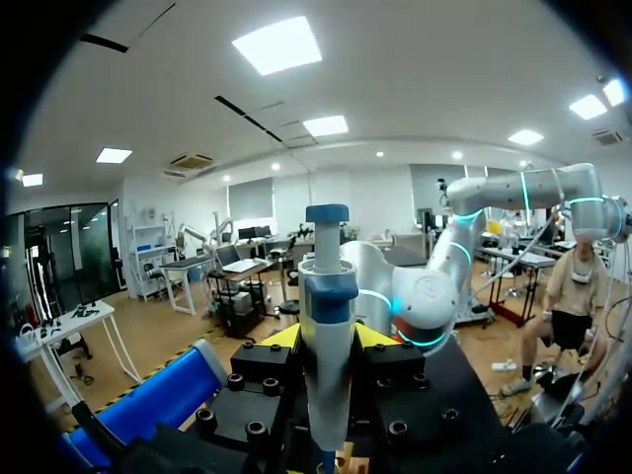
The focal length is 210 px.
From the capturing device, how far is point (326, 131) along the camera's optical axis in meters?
2.960

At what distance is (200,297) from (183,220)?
7.653 ft

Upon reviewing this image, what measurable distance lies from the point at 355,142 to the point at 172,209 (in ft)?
14.277

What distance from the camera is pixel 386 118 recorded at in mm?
2586

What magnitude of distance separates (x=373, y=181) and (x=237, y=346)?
464.4cm

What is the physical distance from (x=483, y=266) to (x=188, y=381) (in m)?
5.251

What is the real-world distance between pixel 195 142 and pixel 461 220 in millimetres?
3505

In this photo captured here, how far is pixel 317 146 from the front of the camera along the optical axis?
356.5 cm

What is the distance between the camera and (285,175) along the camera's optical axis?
534.8 centimetres

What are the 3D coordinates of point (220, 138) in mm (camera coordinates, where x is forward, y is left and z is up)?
(2654, 1646, 1692)

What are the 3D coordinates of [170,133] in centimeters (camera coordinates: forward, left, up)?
(195.5, 213.4, 155.2)

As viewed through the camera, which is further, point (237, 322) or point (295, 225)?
point (295, 225)

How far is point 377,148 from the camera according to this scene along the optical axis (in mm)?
3726

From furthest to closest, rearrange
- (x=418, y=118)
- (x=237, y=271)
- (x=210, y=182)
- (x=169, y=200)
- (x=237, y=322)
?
(x=210, y=182) → (x=169, y=200) → (x=418, y=118) → (x=237, y=322) → (x=237, y=271)

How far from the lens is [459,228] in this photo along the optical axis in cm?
45.3

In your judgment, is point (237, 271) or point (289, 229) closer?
point (237, 271)

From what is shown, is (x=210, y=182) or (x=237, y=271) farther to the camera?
(x=210, y=182)

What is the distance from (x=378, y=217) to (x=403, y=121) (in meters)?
2.727

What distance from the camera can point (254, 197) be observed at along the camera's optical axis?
5.589 metres

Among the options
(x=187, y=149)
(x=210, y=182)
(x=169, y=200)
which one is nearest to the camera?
(x=187, y=149)

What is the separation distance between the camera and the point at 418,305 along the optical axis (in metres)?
0.269

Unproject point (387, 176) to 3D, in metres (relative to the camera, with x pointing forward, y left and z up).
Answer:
(4.936, -1.549, 1.789)

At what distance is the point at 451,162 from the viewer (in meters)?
4.407
